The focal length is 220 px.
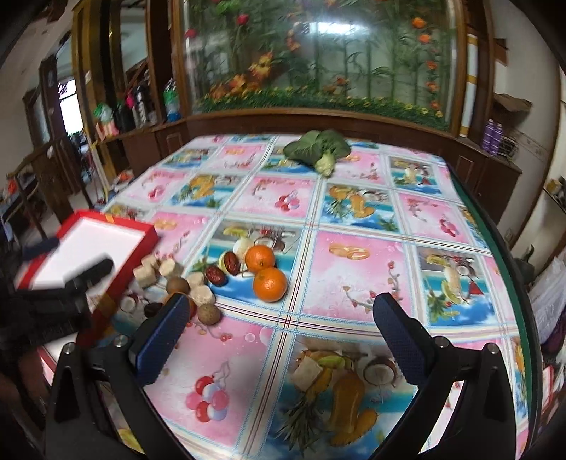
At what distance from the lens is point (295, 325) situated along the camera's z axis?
0.653ft

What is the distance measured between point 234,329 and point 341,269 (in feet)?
0.455

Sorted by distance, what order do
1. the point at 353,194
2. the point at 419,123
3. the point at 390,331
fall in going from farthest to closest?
the point at 419,123
the point at 353,194
the point at 390,331

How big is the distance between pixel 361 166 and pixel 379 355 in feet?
1.324

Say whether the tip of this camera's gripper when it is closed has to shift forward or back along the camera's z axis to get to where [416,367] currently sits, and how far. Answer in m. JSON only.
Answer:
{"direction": "back", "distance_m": 0.071}

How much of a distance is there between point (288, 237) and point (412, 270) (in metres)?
0.171

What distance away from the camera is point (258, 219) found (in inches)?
12.84

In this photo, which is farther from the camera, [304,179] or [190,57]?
[190,57]

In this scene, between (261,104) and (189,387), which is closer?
(189,387)

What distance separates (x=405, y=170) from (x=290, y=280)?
0.399 meters

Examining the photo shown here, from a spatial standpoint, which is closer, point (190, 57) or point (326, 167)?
point (326, 167)

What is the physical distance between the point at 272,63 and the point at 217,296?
1.330 metres

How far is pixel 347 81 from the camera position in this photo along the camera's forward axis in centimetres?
100.6

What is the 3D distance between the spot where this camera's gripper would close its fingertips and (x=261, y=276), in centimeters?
8.8

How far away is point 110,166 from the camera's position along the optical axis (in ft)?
5.194

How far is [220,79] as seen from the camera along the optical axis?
3.686ft

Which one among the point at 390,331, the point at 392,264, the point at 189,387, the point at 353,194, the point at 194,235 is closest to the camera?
the point at 390,331

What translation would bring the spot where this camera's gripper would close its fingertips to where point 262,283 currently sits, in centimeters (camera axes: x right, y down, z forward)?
(-1.9, 1.3, 8.1)

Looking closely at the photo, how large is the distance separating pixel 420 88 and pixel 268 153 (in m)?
1.172

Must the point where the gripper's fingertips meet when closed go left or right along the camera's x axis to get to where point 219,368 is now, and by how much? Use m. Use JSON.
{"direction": "left", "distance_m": 0.056}

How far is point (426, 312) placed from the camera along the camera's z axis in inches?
7.57

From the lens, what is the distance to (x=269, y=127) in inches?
47.79

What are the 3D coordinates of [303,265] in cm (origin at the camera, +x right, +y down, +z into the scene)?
(2.7, 3.9, 25.6)

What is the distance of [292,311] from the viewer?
0.693ft

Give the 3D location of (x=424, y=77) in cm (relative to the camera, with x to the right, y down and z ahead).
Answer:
(86.7, -94.0, 83.5)

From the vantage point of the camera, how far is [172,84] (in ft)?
3.596

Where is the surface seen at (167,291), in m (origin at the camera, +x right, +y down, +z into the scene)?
(-0.128, 0.066, 0.218)
